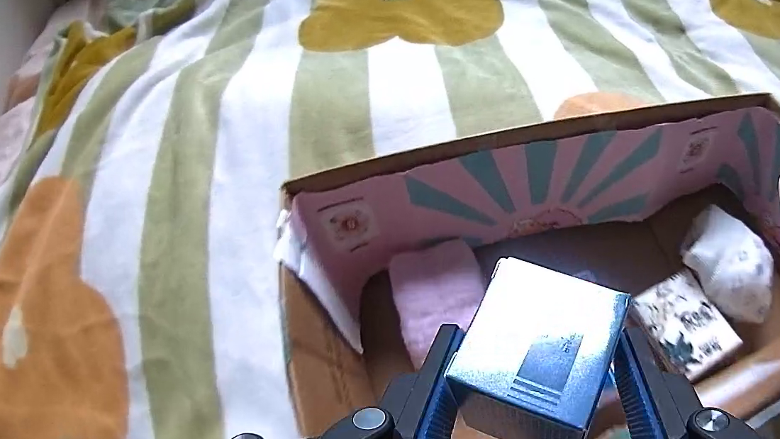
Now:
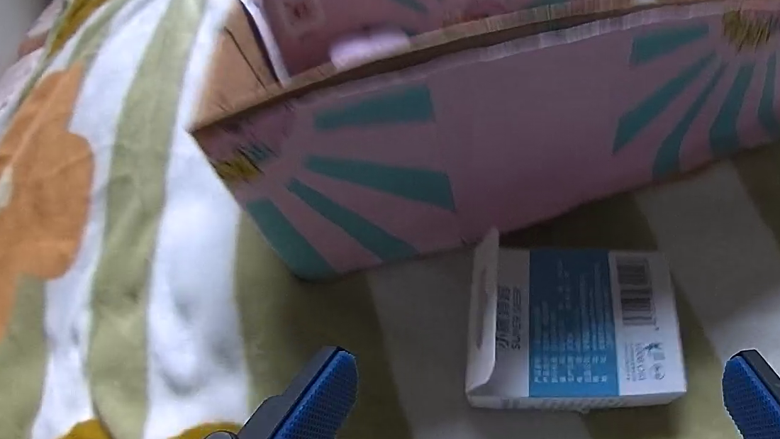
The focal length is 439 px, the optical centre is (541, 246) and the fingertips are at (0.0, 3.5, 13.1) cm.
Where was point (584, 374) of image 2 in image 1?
out of view
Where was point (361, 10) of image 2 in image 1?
[422, 226]
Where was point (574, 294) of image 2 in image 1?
out of view
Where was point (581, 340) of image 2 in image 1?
out of view
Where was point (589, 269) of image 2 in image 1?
out of view
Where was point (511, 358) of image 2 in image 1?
out of view
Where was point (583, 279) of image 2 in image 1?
out of view
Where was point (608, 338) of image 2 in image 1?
out of view
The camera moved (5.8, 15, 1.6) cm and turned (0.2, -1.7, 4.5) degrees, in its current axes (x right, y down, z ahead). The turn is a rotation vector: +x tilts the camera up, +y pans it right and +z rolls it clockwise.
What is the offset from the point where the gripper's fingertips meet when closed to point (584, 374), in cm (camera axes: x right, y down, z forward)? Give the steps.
Same point in image 1: out of view, so can't triangulate
Depth ≈ 16.0 cm
Right of the camera = (x - centre x) × depth / focal length = (584 - 541) × 16.0 / 439 = 1.6 cm
Down from the camera = (y - centre y) × depth / focal length = (374 - 246) × 16.0 / 439 = 4.7 cm
From the fingertips = (right, down, depth) - fingertips = (1.6, 4.7, 16.0) - (0.0, 3.5, 13.1) = (1.6, 1.2, 2.9) cm
Between the fingers? no
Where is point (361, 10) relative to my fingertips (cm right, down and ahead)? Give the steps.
Same point in image 1: (422, 226)
Lens distortion: too large to triangulate
Depth ≈ 23.4 cm
Right of the camera ≈ -11.5 cm
Down from the camera ≈ -15.1 cm
From the fingertips = (right, down, depth) - fingertips = (-11.5, -15.1, 23.4) - (0.0, 3.5, 13.1) = (-11.5, -18.6, 10.3) cm
Between the fingers? no
